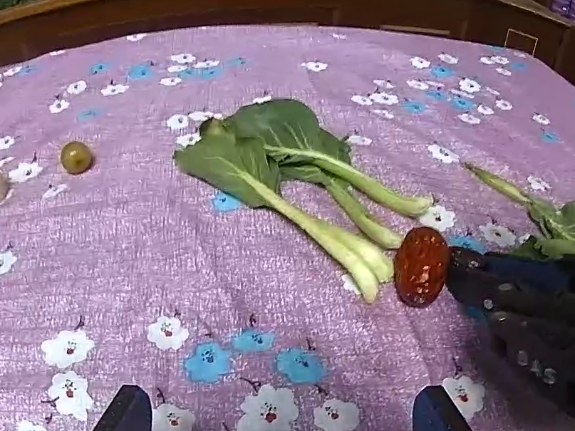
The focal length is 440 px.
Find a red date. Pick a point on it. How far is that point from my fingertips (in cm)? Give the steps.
Where the fingertips would meet: at (282, 388), depth ≈ 13.1 cm
Red date: at (425, 253), depth ≈ 21.0 cm
Ahead = object depth - fingertip depth = 21.0 - 13.1 = 7.9 cm
Right of the fingertips ≈ 7.1 cm
Down from the fingertips ≈ -4.6 cm
Straight-line distance = sqrt(ahead^2 + right^2 + down^2) = sqrt(7.9^2 + 7.1^2 + (-4.6)^2) = 11.6 cm
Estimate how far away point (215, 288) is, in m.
0.22
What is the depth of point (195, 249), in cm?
24.0
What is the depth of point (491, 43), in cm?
115.0
